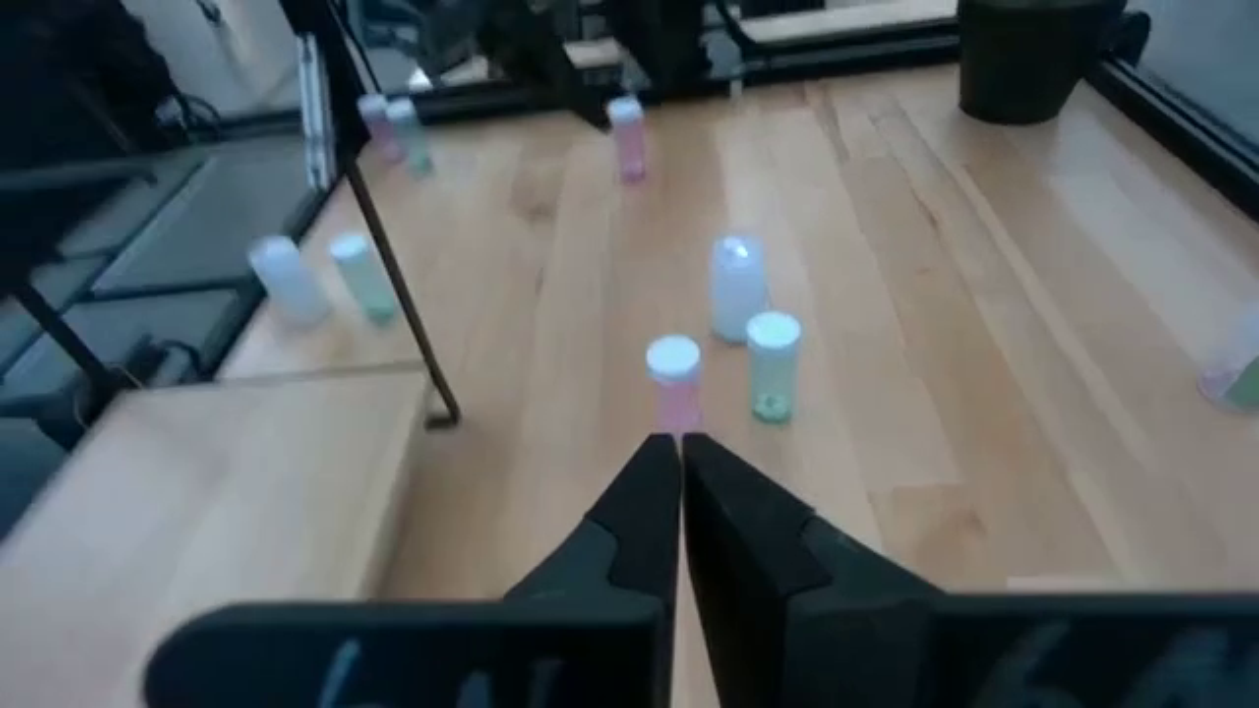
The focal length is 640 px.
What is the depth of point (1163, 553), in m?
0.28
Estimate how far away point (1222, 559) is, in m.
0.28
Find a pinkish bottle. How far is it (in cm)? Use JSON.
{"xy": [632, 144], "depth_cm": 55.2}
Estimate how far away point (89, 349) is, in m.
0.38
